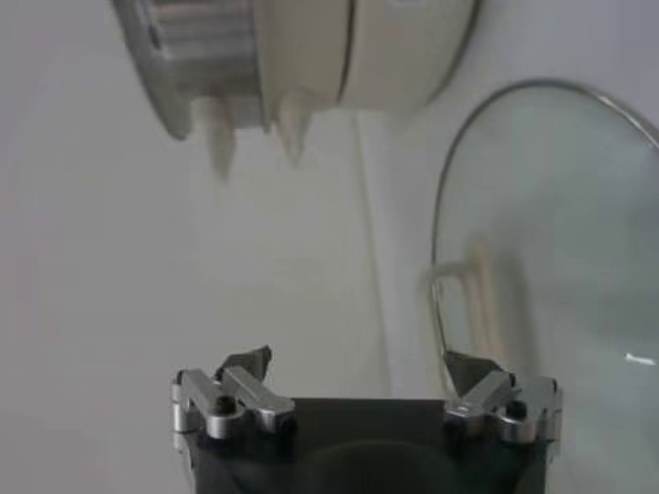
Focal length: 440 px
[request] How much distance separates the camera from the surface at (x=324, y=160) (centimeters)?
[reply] Measured from the camera, the surface at (x=324, y=160) is 66 cm away.
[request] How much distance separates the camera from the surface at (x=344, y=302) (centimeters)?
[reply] Measured from the camera, the surface at (x=344, y=302) is 66 cm away.
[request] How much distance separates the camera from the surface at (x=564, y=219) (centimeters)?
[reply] Measured from the camera, the surface at (x=564, y=219) is 24 cm away.
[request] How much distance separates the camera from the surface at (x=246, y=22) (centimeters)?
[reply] Measured from the camera, the surface at (x=246, y=22) is 26 cm away.
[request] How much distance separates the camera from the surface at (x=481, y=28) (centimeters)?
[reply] Measured from the camera, the surface at (x=481, y=28) is 29 cm away.
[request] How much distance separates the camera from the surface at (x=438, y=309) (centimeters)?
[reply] Measured from the camera, the surface at (x=438, y=309) is 43 cm away.
